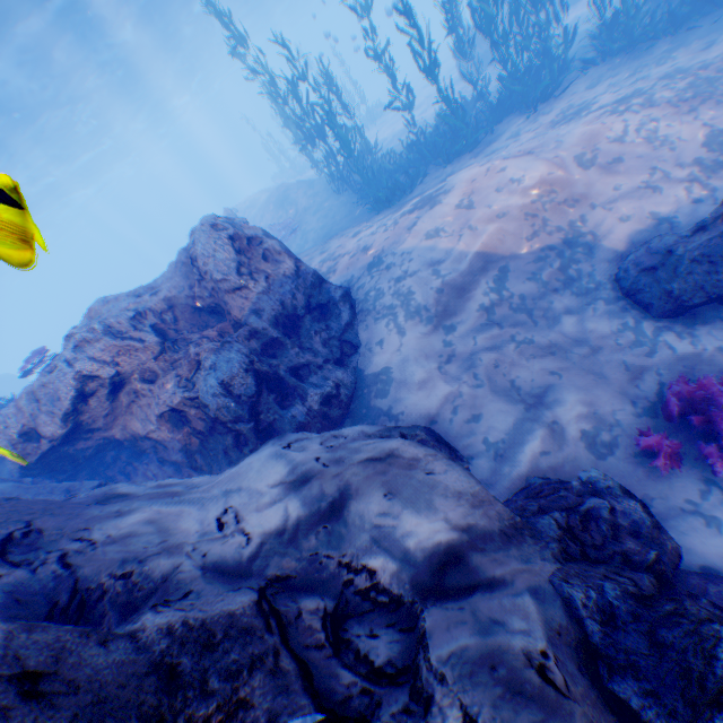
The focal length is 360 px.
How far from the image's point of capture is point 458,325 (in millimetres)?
5949

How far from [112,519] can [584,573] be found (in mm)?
3903

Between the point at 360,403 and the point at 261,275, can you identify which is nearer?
the point at 360,403

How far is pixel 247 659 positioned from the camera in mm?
2043

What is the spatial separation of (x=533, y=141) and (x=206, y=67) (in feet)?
149

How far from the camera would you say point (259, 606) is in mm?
2338

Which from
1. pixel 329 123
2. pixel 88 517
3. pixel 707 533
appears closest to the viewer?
pixel 88 517

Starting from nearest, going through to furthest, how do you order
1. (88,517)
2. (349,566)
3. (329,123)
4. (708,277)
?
(349,566)
(88,517)
(708,277)
(329,123)

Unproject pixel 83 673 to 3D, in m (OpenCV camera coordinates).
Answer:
(-1.23, 1.38, 1.59)

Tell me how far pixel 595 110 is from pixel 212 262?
910 cm

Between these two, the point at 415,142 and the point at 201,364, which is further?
the point at 415,142

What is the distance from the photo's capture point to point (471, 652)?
2111 mm

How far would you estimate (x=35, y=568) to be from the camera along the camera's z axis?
267 cm

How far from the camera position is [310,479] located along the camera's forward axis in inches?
131

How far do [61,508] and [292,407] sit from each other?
9.42 feet

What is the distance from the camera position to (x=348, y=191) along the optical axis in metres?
15.8

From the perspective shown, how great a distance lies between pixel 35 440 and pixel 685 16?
16.7 m

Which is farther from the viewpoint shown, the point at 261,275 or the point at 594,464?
the point at 261,275

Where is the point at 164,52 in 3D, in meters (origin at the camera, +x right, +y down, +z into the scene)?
(-15.12, -23.69, 27.72)

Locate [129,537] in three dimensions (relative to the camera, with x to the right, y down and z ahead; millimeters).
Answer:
(-1930, 1461, 3006)

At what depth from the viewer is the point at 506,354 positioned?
5.48 metres

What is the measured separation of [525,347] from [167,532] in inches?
199

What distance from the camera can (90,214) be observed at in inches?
2429
